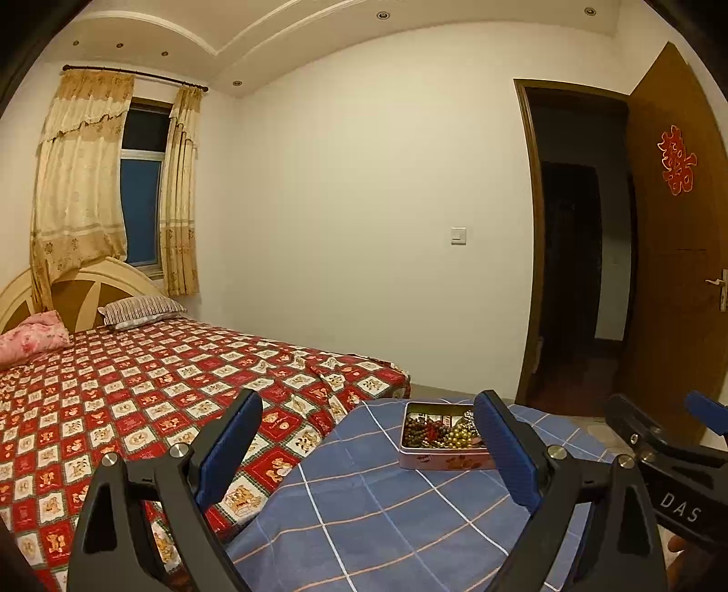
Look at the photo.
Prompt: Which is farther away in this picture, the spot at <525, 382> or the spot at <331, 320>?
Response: spot at <331, 320>

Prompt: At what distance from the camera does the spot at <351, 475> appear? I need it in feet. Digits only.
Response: 1.3

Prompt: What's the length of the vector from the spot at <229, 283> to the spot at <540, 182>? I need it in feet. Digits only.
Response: 8.7

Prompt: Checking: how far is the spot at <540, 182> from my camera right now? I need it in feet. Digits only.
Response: 4.0

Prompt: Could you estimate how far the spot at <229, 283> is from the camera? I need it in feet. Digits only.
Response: 8.1

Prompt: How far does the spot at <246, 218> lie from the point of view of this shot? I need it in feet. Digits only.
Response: 7.4

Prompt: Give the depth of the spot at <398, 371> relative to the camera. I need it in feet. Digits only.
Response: 2.9

